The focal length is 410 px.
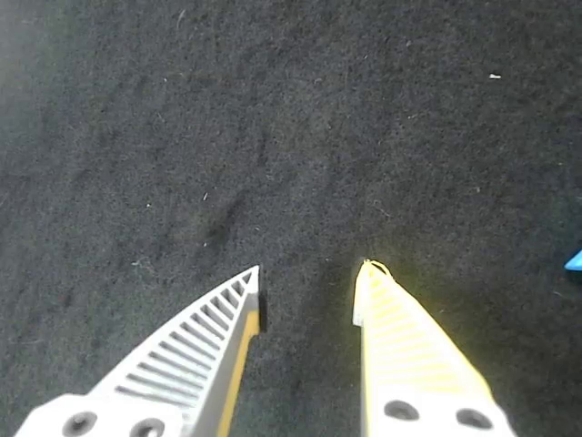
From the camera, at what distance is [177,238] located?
0.159 meters

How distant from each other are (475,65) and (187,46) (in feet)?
0.370

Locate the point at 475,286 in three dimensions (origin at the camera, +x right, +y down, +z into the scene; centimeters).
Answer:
(6.1, 2.3, 13.2)

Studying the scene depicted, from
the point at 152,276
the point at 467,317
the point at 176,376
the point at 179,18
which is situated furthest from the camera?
the point at 179,18

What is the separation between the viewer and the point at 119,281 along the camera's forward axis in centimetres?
16.1

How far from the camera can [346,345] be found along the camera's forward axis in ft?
0.449

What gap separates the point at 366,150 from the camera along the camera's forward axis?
148 millimetres

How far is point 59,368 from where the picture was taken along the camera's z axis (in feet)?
0.526

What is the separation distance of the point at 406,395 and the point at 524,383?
0.239ft

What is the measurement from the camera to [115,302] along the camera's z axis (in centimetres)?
16.0

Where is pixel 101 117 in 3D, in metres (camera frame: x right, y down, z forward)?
(-0.077, -0.041, 0.178)

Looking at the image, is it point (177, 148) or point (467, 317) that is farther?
point (177, 148)

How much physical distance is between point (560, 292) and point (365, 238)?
0.060 meters

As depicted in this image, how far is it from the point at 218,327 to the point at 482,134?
107mm

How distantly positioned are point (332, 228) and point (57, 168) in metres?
0.121

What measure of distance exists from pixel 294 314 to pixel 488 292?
6.3cm

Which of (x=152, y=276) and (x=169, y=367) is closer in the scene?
(x=169, y=367)

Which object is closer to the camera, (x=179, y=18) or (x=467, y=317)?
(x=467, y=317)

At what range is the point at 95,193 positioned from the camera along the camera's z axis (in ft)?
0.564

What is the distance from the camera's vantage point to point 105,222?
168mm

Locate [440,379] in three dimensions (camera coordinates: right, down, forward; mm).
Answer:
(31, 32, 82)

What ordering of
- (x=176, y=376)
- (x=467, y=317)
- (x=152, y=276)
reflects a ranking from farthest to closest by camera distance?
(x=152, y=276), (x=467, y=317), (x=176, y=376)

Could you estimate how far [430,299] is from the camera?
0.134 meters
